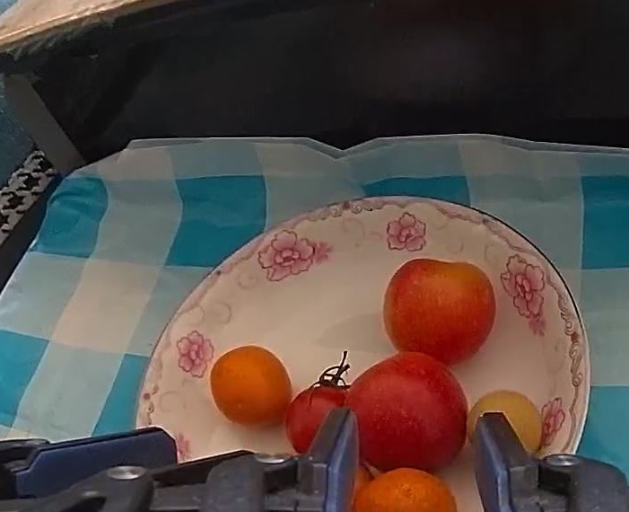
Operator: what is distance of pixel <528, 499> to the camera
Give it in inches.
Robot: Somewhere near 3.8 in.
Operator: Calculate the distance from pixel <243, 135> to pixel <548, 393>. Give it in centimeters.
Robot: I get 21.1 cm.
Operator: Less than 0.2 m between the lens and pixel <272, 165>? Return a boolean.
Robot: false
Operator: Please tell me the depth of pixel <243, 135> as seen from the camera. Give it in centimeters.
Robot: Estimated at 35.6 cm.
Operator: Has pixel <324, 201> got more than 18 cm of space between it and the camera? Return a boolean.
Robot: true
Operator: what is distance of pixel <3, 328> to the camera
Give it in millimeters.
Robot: It's about 384 mm away.
